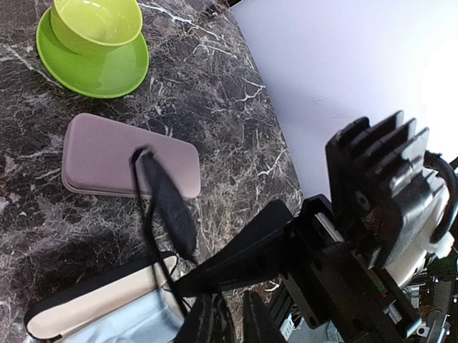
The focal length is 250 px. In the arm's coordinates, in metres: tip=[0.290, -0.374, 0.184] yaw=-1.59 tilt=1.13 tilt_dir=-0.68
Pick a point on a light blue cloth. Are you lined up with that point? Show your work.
Light blue cloth: at (145, 321)
Spot straight below the gripper: (102, 279)
Error right in the image ~ 0.061 m
Error up in the image ~ -0.046 m
Image right, in the arm's axes = (cos(yaw), sin(yaw)) = (cos(-1.59), sin(-1.59)) = (-0.019, -1.000)
Image up, in the arm's axes = (-sin(yaw), cos(yaw)) = (1.000, -0.019)
Move = error right * image right + error up * image up = 0.061 * (-0.019, -1.000) + (-0.046) * (1.000, -0.019) = (-0.047, -0.060) m
New position = tip + move = (0.290, -0.374) + (-0.047, -0.060) = (0.243, -0.434) m
Length of the move = sqrt((-0.047)**2 + (-0.060)**2) = 0.076 m
Lined up (within 0.02 m)? 0.076 >= 0.02, so no
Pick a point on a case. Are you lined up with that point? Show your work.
Case: at (59, 316)
Spot straight below the gripper: (102, 279)
Error right in the image ~ -0.031 m
Error up in the image ~ -0.036 m
Image right, in the arm's axes = (cos(yaw), sin(yaw)) = (cos(-1.59), sin(-1.59)) = (-0.019, -1.000)
Image up, in the arm's axes = (-sin(yaw), cos(yaw)) = (1.000, -0.019)
Move = error right * image right + error up * image up = -0.031 * (-0.019, -1.000) + (-0.036) * (1.000, -0.019) = (-0.035, 0.032) m
New position = tip + move = (0.290, -0.374) + (-0.035, 0.032) = (0.255, -0.342) m
Length of the move = sqrt((-0.035)**2 + 0.032**2) = 0.047 m
Lined up (within 0.02 m)? 0.047 >= 0.02, so no
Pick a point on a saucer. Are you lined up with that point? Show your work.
Saucer: at (109, 75)
Spot straight below the gripper: (102, 279)
Error right in the image ~ -0.017 m, after correcting for the viewing angle (in raw pixels, the point is right of the landing spot)
Error up in the image ~ 0.216 m
Image right, in the arm's axes = (cos(yaw), sin(yaw)) = (cos(-1.59), sin(-1.59)) = (-0.019, -1.000)
Image up, in the arm's axes = (-sin(yaw), cos(yaw)) = (1.000, -0.019)
Move = error right * image right + error up * image up = -0.017 * (-0.019, -1.000) + 0.216 * (1.000, -0.019) = (0.216, 0.013) m
New position = tip + move = (0.290, -0.374) + (0.216, 0.013) = (0.506, -0.361) m
Length of the move = sqrt(0.216**2 + 0.013**2) = 0.216 m
Lined up (within 0.02 m)? 0.216 >= 0.02, so no
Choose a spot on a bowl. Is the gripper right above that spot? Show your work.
Bowl: at (91, 26)
Spot straight below the gripper: (102, 279)
Error right in the image ~ -0.065 m
Error up in the image ~ 0.267 m
Image right, in the arm's axes = (cos(yaw), sin(yaw)) = (cos(-1.59), sin(-1.59)) = (-0.019, -1.000)
Image up, in the arm's axes = (-sin(yaw), cos(yaw)) = (1.000, -0.019)
Move = error right * image right + error up * image up = -0.065 * (-0.019, -1.000) + 0.267 * (1.000, -0.019) = (0.268, 0.060) m
New position = tip + move = (0.290, -0.374) + (0.268, 0.060) = (0.558, -0.314) m
Length of the move = sqrt(0.268**2 + 0.060**2) = 0.275 m
Lined up (within 0.02 m)? 0.275 >= 0.02, so no
